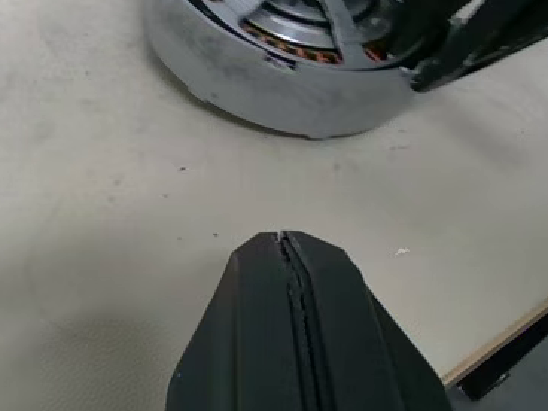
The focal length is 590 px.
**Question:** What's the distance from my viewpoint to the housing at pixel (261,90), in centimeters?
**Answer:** ~15 cm

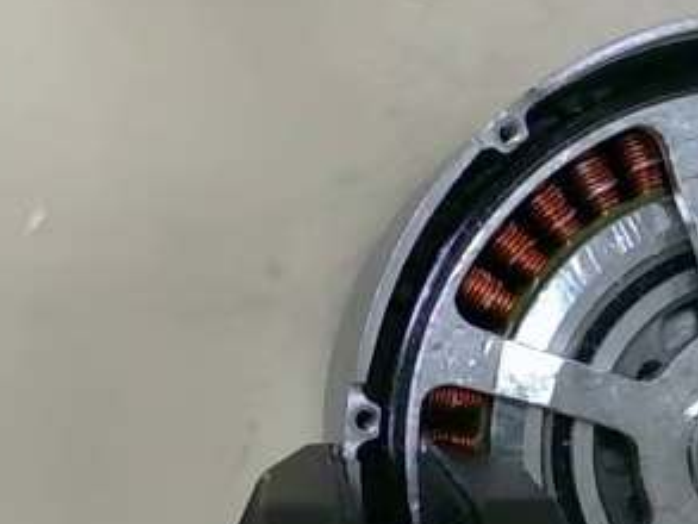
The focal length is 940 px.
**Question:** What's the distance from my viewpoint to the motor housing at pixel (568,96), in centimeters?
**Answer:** ~12 cm

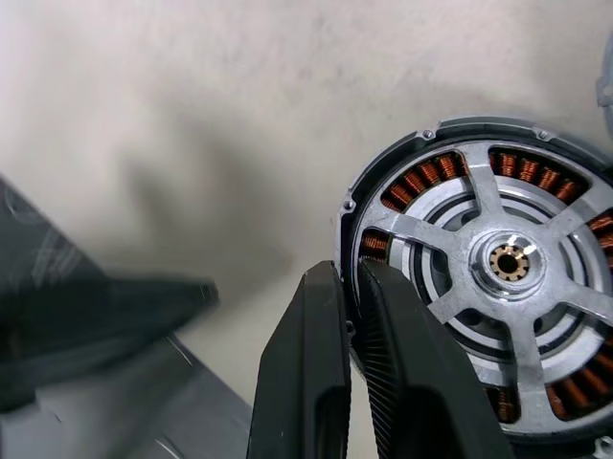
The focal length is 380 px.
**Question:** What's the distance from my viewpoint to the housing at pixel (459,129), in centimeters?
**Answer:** ~10 cm

